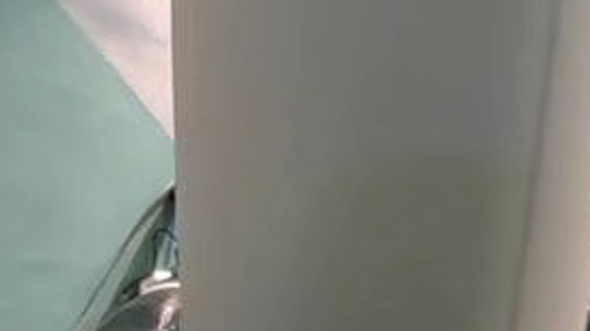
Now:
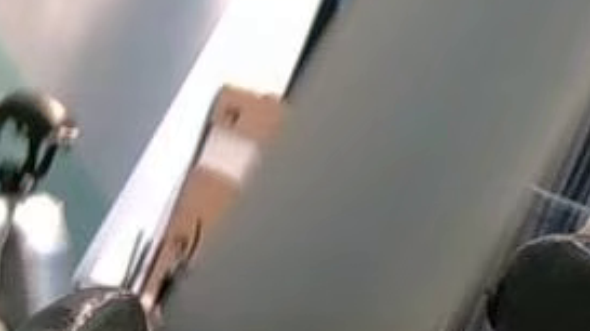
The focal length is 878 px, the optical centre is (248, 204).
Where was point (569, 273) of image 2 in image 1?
on the gripper
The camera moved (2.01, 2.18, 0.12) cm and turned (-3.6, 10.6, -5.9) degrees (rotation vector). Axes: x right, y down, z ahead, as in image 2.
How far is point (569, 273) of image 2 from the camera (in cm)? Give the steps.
Same point in image 1: it moves with the camera, so can't triangulate
Estimated depth ≈ 8.9 cm
